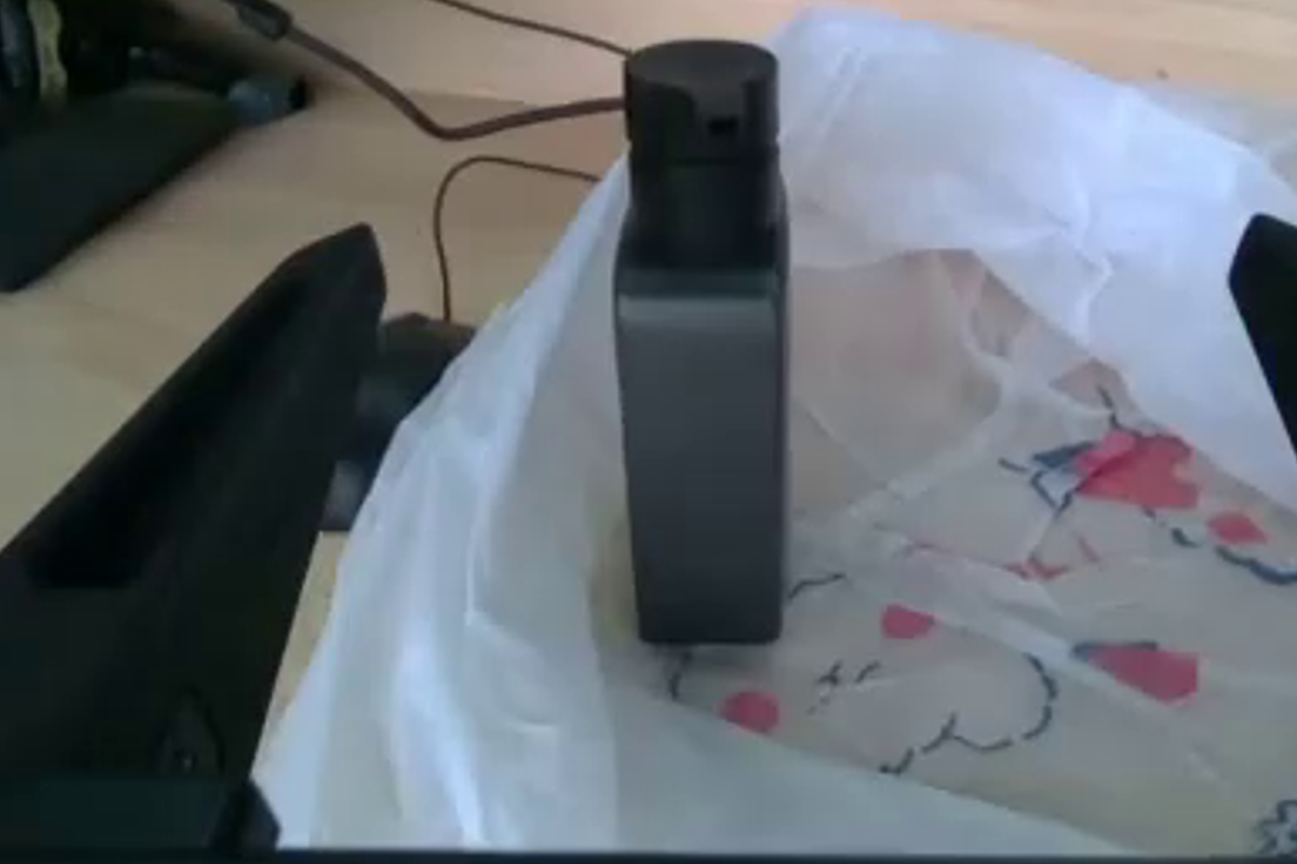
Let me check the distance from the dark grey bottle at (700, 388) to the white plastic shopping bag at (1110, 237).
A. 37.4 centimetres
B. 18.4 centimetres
B

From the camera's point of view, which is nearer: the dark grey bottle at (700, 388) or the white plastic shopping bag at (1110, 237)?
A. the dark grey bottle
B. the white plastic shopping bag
A

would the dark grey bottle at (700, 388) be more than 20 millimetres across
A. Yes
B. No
A

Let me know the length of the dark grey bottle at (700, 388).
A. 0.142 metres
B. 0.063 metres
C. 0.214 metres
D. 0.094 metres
A

